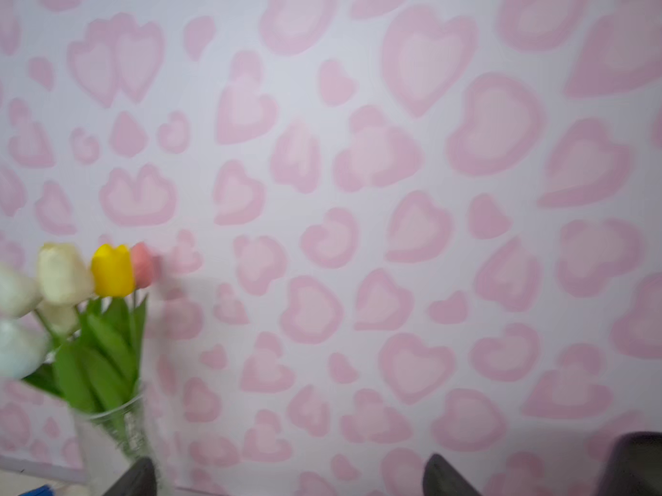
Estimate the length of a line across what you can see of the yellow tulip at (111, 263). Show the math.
Physical size ≈ 4.0 cm
Opposite edges: (109, 245), (115, 296)
Size in pixels = sqrt((115 - 109)^2 + (296 - 245)^2) = 51 px
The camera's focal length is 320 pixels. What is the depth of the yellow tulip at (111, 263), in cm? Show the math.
Depth = focal length * physical size / size in pixels = 320 * 4.0 / 51 = 25.1 cm
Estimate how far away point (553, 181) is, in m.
0.265
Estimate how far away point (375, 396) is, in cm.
35.6
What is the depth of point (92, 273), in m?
0.253
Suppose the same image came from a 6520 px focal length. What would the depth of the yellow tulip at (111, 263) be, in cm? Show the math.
Depth = focal length * physical size / size in pixels = 6520 * 4.0 / 51 = 511.4 cm
